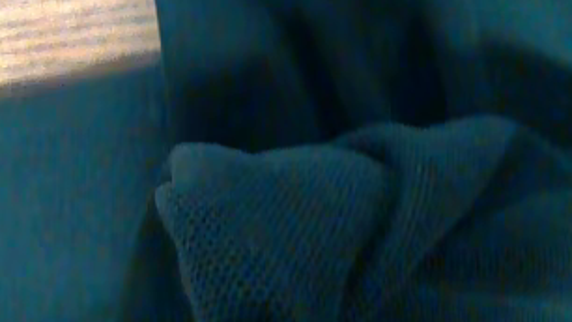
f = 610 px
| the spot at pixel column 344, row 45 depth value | 17 centimeters |
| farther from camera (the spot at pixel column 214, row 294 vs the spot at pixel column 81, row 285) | the spot at pixel column 81, row 285 |
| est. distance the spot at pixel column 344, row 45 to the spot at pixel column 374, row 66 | 1 centimeter |
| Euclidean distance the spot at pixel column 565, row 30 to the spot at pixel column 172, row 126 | 11 centimeters |
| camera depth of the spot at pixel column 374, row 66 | 17 centimeters |
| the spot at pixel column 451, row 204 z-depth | 15 centimeters |
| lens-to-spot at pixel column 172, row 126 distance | 17 centimeters |
